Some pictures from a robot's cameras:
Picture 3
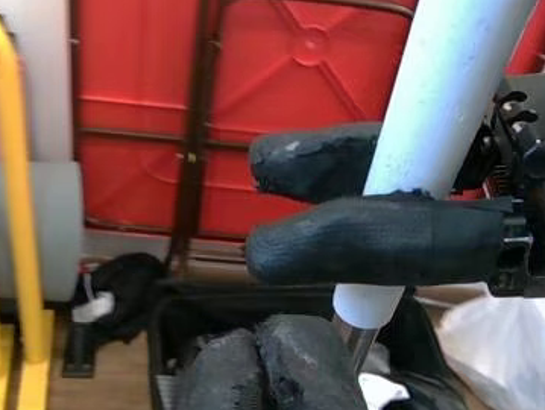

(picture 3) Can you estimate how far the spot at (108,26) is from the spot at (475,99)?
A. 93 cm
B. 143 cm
A
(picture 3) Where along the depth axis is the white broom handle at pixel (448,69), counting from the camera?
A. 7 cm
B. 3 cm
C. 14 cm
C
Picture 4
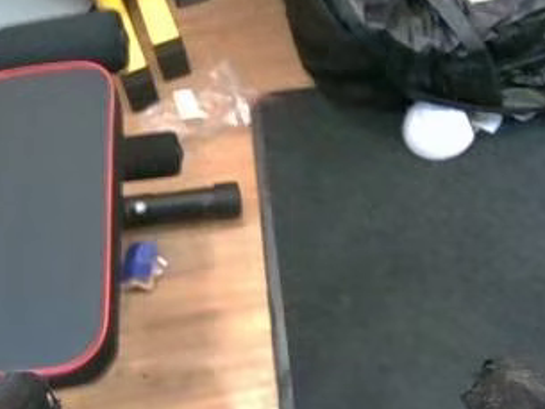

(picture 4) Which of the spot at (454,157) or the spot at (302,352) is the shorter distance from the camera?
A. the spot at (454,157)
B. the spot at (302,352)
B
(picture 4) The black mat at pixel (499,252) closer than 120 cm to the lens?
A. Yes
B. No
A
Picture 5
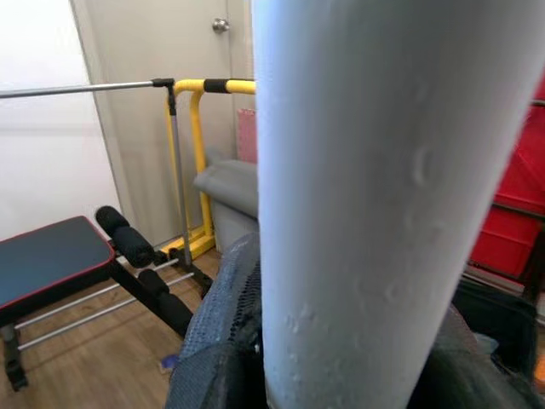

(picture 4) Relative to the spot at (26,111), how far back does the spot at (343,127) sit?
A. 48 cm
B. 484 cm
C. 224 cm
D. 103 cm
A
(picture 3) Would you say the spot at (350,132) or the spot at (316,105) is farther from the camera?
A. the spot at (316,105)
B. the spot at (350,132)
A
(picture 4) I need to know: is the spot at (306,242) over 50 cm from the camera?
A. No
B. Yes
B
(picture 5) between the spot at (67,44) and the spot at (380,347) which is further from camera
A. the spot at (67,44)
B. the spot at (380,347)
A
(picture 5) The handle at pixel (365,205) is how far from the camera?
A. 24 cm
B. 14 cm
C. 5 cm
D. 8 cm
C
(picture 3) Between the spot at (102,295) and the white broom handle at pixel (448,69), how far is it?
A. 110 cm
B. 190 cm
A
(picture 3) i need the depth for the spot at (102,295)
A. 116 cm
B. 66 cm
A
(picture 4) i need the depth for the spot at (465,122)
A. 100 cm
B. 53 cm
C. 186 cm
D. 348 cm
A
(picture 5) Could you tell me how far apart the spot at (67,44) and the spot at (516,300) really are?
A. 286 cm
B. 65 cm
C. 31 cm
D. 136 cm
D
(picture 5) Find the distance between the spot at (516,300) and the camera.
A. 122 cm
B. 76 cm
B
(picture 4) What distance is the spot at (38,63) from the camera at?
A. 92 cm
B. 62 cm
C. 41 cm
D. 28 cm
B
